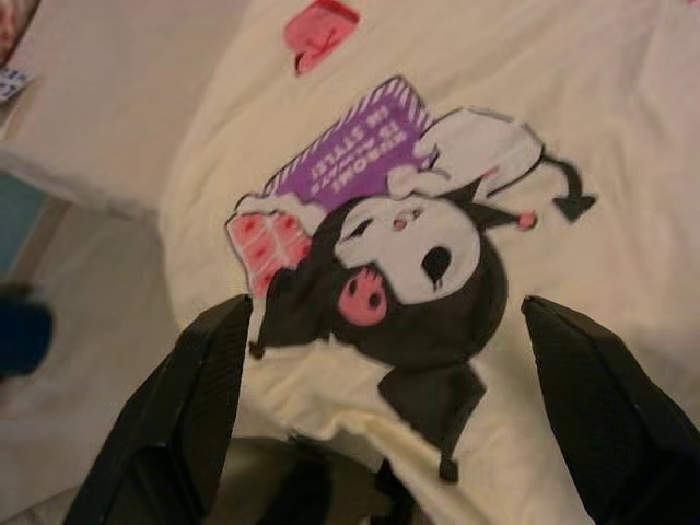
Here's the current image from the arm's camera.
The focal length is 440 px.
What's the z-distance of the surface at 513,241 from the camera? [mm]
Around 222 millimetres.
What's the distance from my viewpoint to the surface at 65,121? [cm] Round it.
Around 83 centimetres.
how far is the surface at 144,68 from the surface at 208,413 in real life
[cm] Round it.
Around 89 centimetres.
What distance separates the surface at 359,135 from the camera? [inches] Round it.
Around 12 inches.
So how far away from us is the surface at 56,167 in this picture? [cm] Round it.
Around 82 centimetres.
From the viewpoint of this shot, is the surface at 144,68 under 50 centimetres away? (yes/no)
No.
